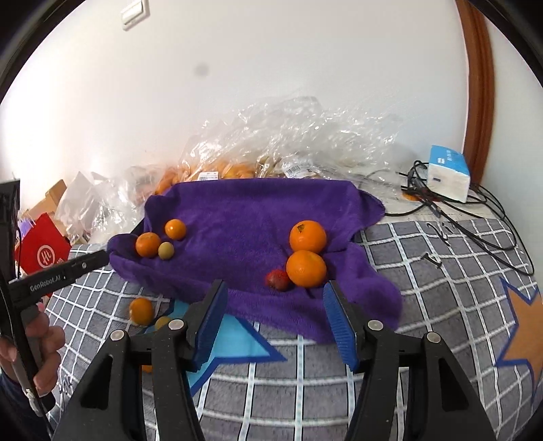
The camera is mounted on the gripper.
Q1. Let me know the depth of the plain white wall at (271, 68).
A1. 33.1 centimetres

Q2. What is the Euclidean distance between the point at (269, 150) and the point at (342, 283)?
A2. 30.6 centimetres

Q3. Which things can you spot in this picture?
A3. Purple container, round orange items, clear plastic bags, black cable, blue-and-white object, patterned cloth, a hand, black gripper fingers

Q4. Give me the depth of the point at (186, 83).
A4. 35.7 centimetres

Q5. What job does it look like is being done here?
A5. It looks like small round orange items are being gathered into or taken out of a purple container using grippers.

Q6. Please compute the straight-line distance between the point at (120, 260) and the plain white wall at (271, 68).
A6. 43.7 centimetres

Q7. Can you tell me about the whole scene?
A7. A purple container holding several round orange items sits on a dark patterned cloth, with a few more round items on the cloth nearby. Crumpled clear plastic bags lie behind it against a white wall, and a black cable and a blue-and-white object are on the right. Black gripper fingers reach in from the bottom, and a person's hand is visible at the left edge beside another black device.

